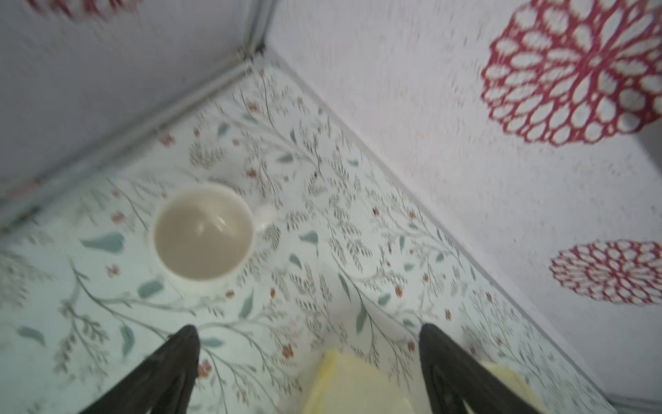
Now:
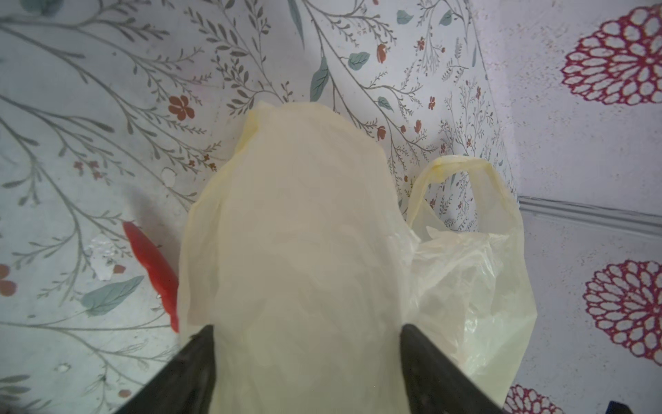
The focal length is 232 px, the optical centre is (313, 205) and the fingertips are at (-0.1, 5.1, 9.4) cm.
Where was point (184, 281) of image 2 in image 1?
out of view
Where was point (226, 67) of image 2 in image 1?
[310, 323]
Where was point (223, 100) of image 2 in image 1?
[307, 342]
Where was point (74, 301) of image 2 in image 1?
out of view
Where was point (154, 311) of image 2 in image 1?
out of view
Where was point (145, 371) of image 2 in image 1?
out of view
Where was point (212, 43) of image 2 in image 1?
[304, 312]
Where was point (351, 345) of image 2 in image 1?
out of view
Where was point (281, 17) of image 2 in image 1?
[337, 289]
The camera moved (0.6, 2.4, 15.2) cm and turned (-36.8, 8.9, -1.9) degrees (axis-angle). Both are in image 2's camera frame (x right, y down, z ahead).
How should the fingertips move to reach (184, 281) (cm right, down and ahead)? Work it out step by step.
Same point in image 1: out of view, so can't triangulate
Estimated depth ≈ 14.7 cm
Right of the camera ≈ -8.1 cm
Down from the camera ≈ 4.5 cm
From the fingertips = (right, down, depth) - fingertips = (-8.1, 4.5, 14.7) - (-0.1, 5.1, 9.4) = (-8.0, -0.6, 5.3) cm
If I closed now, would that point be between the fingertips? no
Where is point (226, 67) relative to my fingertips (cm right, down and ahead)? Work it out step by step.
Same point in image 1: (310, 323)
Lens distortion: small, but non-square pixels can throw off triangulation
Estimated depth ≈ 15.5 cm
Right of the camera ≈ -5.7 cm
Down from the camera ≈ -8.6 cm
From the fingertips = (right, down, depth) - fingertips = (-5.7, -8.6, 15.5) - (-0.1, 5.1, 9.4) = (-5.6, -13.7, 6.1) cm
If I closed now, would that point be between the fingertips? no
